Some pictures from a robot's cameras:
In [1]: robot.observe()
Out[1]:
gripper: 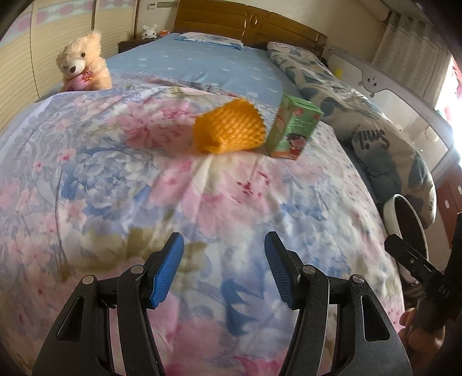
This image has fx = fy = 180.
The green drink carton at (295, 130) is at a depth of 8.0 in.
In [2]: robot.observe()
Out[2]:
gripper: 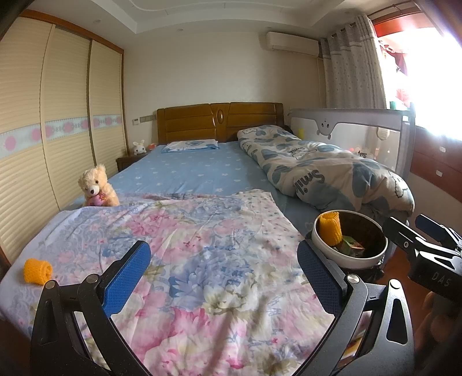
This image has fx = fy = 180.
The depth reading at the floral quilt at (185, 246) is 14.3 in.
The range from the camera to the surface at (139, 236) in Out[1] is 5.3 in.
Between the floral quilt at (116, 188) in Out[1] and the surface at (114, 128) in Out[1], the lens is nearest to the floral quilt at (116, 188) in Out[1].
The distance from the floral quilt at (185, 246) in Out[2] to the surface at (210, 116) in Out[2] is 86.1 in.
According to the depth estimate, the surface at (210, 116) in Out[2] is 88.4 in from the camera.
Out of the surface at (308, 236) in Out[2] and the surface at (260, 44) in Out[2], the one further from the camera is the surface at (260, 44) in Out[2].
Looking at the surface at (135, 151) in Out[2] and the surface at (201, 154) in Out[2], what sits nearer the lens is the surface at (201, 154) in Out[2].
